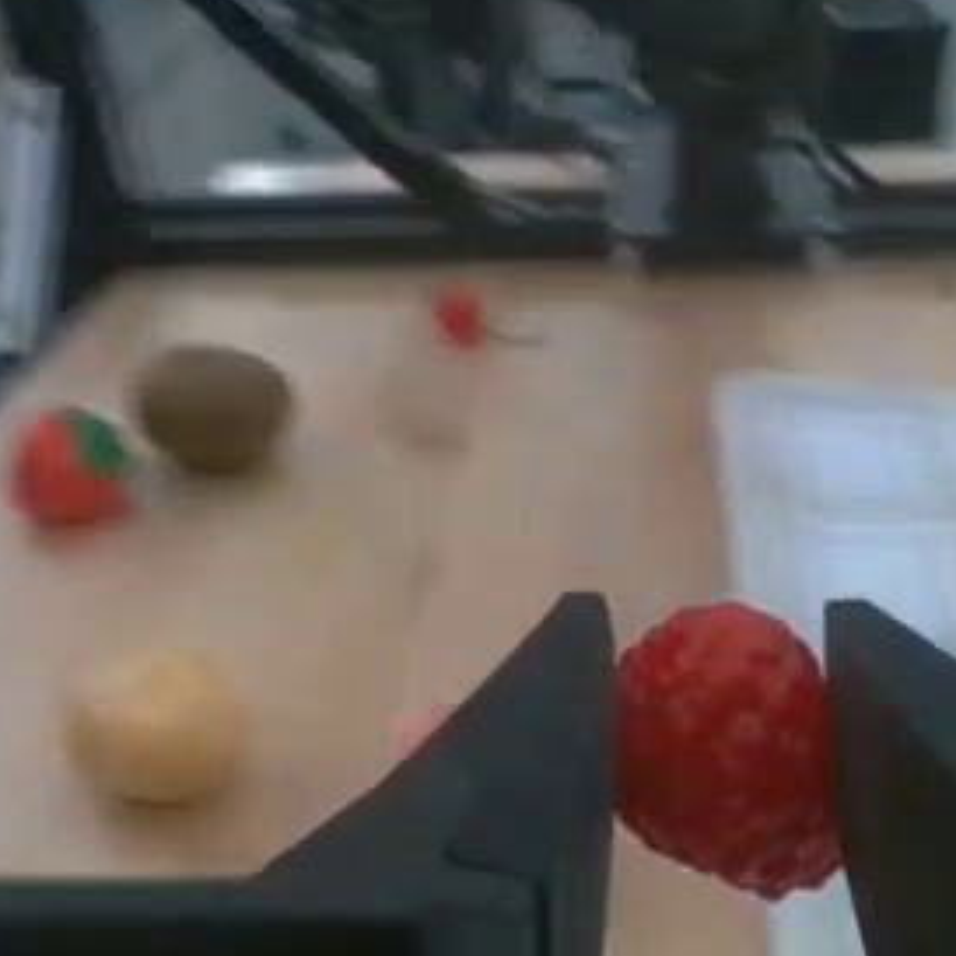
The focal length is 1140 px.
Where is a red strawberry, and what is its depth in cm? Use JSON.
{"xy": [726, 751], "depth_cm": 9.9}
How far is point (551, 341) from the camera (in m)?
0.560
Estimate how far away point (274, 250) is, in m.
0.650
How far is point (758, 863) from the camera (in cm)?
10.1
